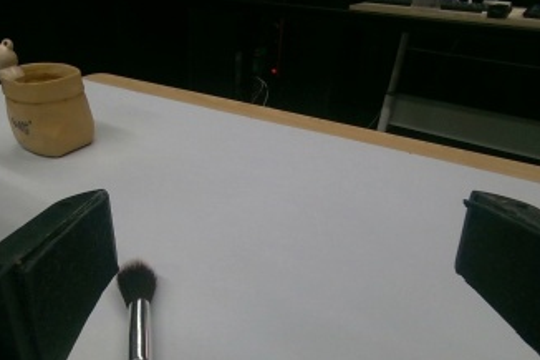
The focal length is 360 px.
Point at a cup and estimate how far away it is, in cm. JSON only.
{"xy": [50, 118], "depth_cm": 34.7}
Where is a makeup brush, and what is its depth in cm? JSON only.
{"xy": [136, 274], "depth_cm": 21.2}
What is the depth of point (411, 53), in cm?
148.6
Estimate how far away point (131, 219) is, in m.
0.286
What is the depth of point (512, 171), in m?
0.404
